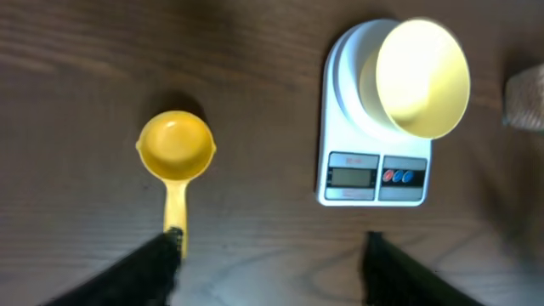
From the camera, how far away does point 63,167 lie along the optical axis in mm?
247

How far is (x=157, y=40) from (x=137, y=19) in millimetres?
27

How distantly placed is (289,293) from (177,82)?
0.26 metres

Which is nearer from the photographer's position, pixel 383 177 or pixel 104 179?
pixel 104 179

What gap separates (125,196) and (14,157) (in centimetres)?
9.4

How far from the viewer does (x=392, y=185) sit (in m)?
0.34

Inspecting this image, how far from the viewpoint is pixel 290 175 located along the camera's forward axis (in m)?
0.31

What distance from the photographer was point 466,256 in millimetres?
394

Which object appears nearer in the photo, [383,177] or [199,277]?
[199,277]

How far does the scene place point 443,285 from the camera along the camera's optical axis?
0.204 feet

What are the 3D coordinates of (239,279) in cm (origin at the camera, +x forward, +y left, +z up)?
(29.4, 3.7, -13.4)

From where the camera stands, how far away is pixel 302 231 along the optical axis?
12.47 inches

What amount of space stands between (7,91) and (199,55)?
167mm

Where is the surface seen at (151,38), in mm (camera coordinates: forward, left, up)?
(272, 121, 114)

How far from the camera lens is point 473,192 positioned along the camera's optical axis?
40.0cm

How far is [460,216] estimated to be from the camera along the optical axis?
1.284 ft

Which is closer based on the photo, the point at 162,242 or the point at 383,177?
the point at 162,242

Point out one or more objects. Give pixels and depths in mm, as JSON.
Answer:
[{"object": "empty bowl", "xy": [421, 81], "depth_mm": 319}, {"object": "yellow scoop", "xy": [175, 146], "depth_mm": 273}, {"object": "scale", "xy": [371, 173], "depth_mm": 325}]
